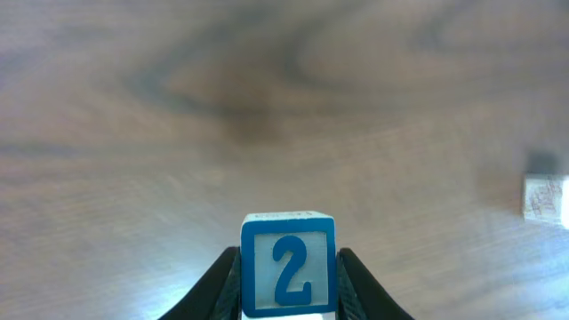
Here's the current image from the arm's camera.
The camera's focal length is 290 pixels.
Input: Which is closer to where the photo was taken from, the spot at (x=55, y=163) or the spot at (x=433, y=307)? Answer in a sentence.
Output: I'd say the spot at (x=55, y=163).
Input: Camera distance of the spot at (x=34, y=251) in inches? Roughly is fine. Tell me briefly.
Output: 7 in or so.
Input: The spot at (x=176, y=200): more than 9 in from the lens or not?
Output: nope
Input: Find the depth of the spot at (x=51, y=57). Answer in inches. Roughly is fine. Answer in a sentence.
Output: It's 7 in away.
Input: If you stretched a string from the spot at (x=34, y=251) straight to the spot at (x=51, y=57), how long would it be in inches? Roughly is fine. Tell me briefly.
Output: Straight line: 4 in.
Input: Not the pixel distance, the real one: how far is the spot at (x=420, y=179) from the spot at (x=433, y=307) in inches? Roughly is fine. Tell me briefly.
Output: Approximately 4 in.
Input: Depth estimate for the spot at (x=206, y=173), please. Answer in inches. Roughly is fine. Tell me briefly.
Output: Estimated at 7 in.
